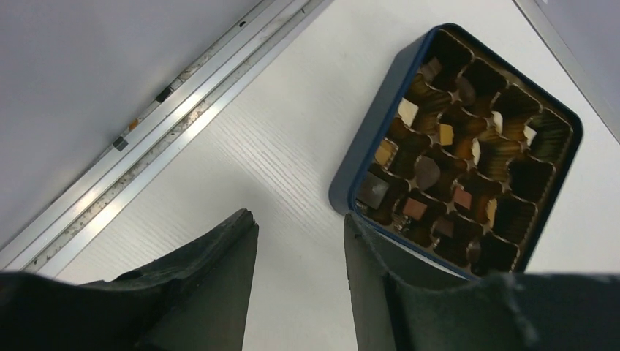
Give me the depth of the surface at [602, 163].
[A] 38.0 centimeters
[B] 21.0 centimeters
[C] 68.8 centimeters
[A] 38.0 centimeters
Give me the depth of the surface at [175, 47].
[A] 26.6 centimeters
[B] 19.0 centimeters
[A] 26.6 centimeters
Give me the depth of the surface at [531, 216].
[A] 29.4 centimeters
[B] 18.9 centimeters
[A] 29.4 centimeters
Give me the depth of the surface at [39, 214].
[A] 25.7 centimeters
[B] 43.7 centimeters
[A] 25.7 centimeters
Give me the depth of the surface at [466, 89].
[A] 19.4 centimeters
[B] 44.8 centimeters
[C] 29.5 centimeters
[C] 29.5 centimeters
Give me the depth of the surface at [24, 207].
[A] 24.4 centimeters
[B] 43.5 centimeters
[A] 24.4 centimeters
